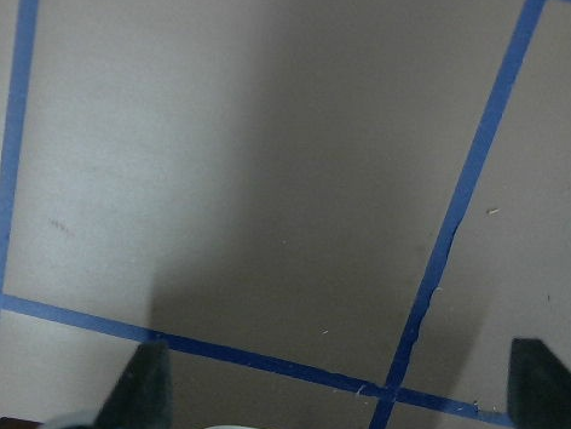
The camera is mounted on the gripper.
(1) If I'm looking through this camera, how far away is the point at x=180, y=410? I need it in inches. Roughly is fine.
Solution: Looks like 14 in.
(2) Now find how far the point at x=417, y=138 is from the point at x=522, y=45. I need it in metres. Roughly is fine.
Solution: Just about 0.07 m.
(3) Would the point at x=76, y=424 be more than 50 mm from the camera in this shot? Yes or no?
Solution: yes
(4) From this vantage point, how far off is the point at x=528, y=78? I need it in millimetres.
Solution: I'd estimate 284 mm.
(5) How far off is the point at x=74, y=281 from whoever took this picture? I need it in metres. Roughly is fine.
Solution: 0.33 m or so.
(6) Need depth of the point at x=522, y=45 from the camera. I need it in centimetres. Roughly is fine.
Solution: Around 28 cm.
